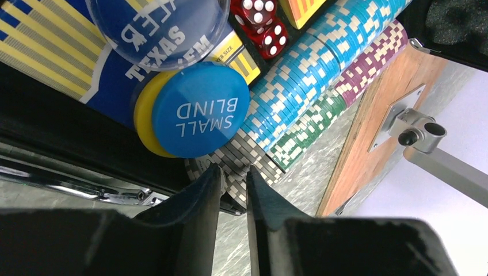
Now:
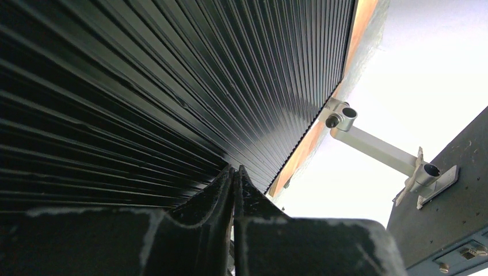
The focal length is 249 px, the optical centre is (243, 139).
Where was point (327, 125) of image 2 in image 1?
[401, 141]
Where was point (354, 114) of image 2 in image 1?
[441, 132]
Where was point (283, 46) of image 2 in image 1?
out of view
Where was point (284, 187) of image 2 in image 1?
[336, 213]
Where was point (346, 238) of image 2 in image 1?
on the gripper
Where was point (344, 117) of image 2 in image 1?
[427, 133]
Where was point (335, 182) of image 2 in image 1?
hidden
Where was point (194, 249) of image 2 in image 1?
on the gripper
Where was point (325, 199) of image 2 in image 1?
hidden
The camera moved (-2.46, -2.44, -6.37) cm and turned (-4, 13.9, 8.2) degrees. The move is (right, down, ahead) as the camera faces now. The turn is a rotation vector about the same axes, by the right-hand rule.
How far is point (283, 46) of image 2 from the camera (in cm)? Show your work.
Match in image 1: out of view, so can't triangulate
Depth by eye ≈ 13.3 cm
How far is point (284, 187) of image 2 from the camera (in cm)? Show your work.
Match in image 1: (336, 213)
Lens distortion: small
With the camera's turn undone = (336, 213) rotated by (4, -13.9, -8.2) degrees = (278, 182)
Disparity in x = 278 - 284 = -6 px, too small to triangulate
Depth by eye ≈ 73.8 cm
